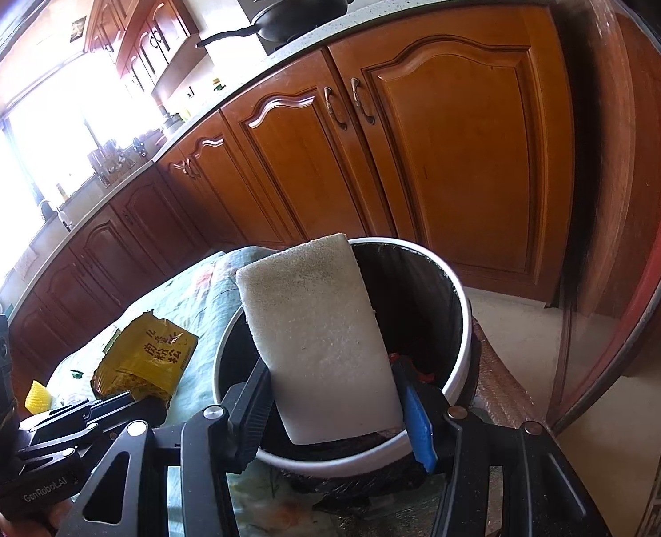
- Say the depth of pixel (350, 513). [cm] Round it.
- Approximately 14 centimetres.
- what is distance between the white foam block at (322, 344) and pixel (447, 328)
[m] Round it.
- 0.15 metres
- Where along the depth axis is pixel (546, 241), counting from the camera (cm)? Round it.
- I'd estimate 45 centimetres.
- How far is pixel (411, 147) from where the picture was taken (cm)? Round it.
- Approximately 52 centimetres.
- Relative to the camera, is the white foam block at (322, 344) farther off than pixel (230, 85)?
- no
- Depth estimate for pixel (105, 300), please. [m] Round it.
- It's roughly 1.17 metres from the lens.
